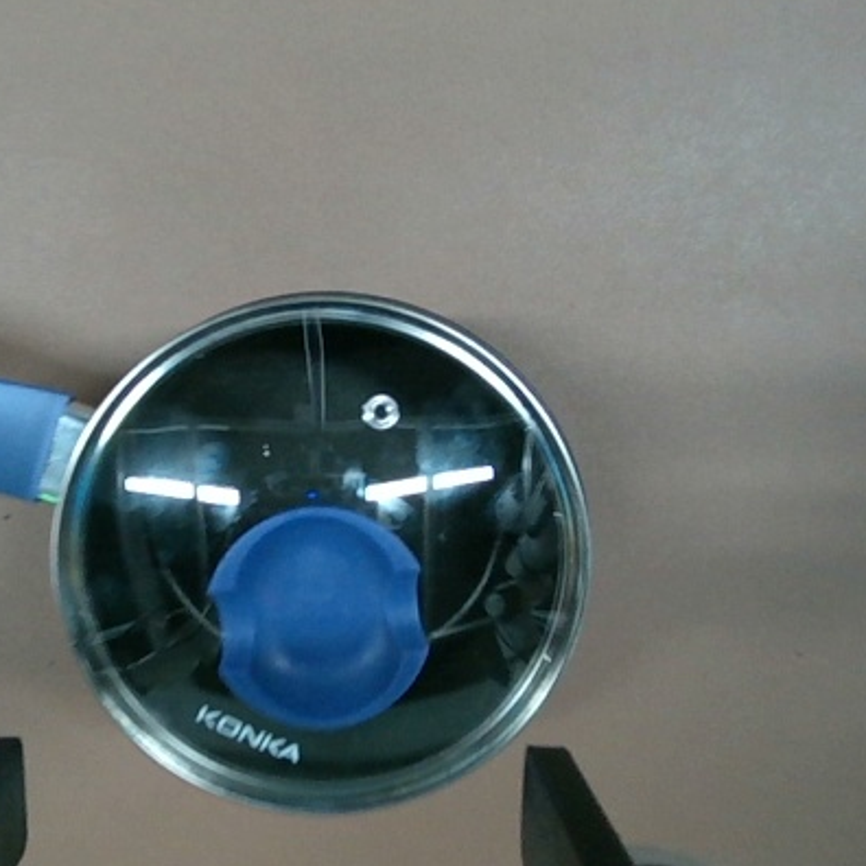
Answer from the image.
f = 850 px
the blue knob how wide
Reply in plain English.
In reality, the blue knob is 5.5cm wide.

